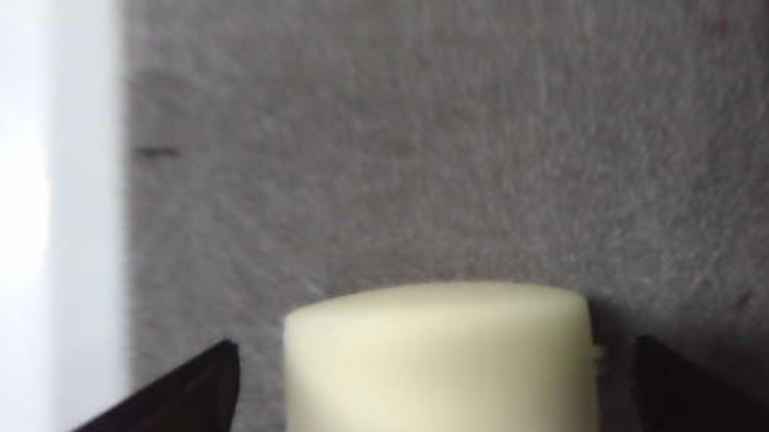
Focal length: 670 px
Query: Euclidean distance, fingertips → the smooth pillow bun at x=438, y=389? Use centimetres.
Result: 0.9
